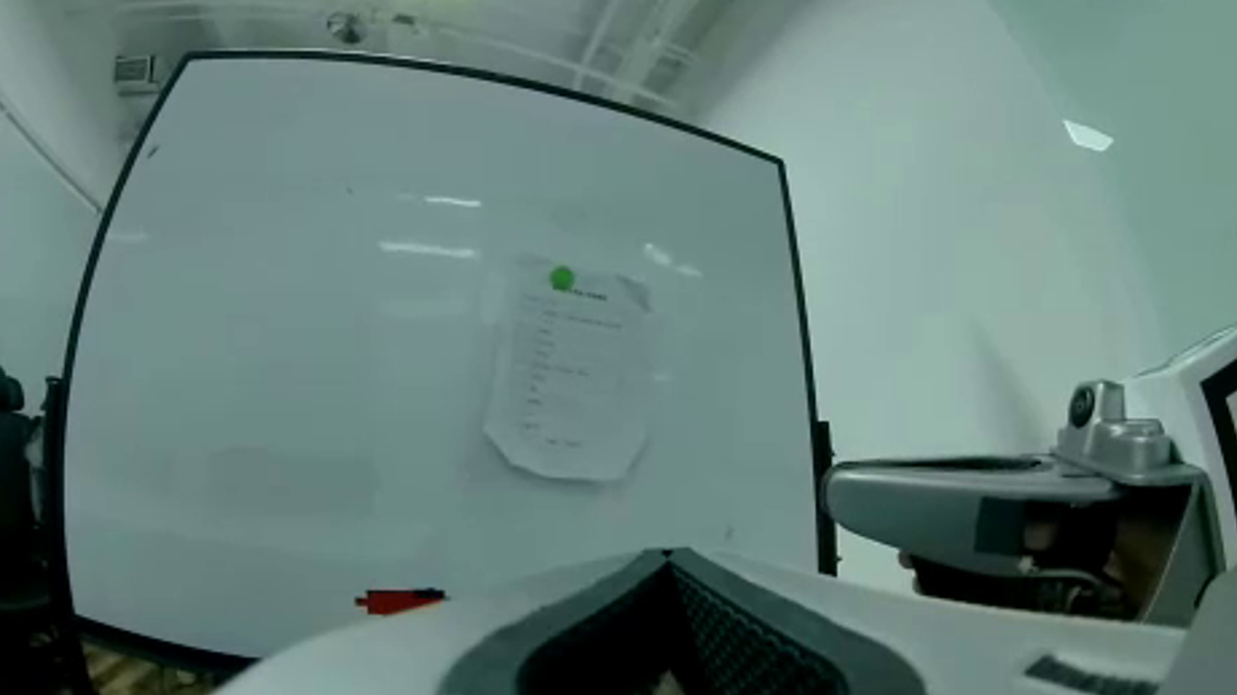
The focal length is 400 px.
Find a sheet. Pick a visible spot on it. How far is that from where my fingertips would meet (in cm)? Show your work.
Where the fingertips would meet: pixel (683, 538), depth ≈ 11.0 cm
Sheet: pixel (570, 371), depth ≈ 55.1 cm
Forward = object depth - fingertip depth = 55.1 - 11.0 = 44.1 cm
Right of the fingertips ≈ -12.6 cm
Down from the fingertips ≈ -2.7 cm
Distance = √(forward² + right² + down²) = √(44.1² + (-12.6)² + (-2.7)²) = 45.9 cm
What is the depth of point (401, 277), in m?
0.48
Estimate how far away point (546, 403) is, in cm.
52.7
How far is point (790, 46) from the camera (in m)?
1.51
